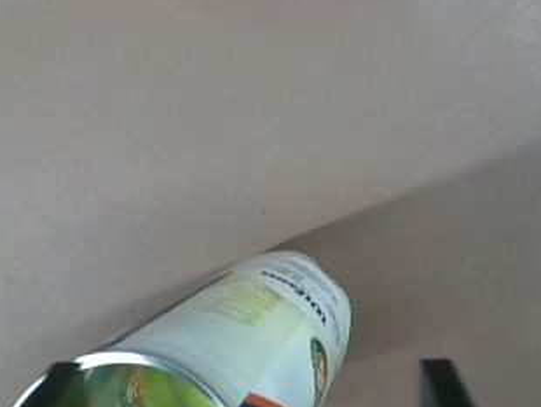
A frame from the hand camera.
Question: Estimate depth: the can seen at (252, 325). Answer n/a if you can't see it.
Answer: 9.0 in

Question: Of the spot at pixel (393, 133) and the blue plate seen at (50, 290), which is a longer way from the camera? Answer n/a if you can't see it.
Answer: n/a

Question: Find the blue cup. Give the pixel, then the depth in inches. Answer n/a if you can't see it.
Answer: n/a

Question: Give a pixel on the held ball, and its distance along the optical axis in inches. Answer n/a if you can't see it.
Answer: n/a

Question: Where along the depth axis is the spot at pixel (451, 241), counting from the camera?
Answer: 14.1 in

Question: I need to know: is the spot at pixel (231, 383) over 10 in from the camera?
Answer: No

